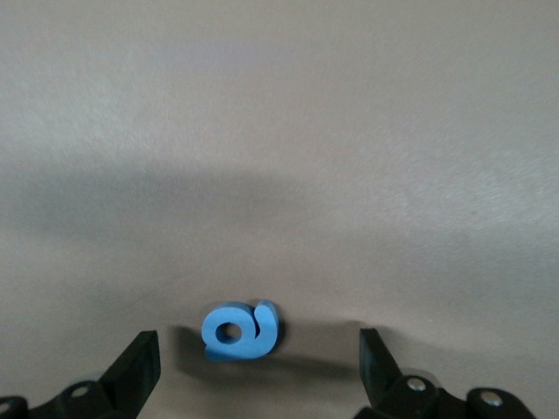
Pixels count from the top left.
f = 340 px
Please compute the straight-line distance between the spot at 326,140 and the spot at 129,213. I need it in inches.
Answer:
3.8 inches.
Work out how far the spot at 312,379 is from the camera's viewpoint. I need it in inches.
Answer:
6.1 inches.
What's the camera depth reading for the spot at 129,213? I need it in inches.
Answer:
6.2 inches.
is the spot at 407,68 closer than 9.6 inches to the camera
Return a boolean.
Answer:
True
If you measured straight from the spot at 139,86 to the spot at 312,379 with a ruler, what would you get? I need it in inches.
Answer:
6.1 inches.
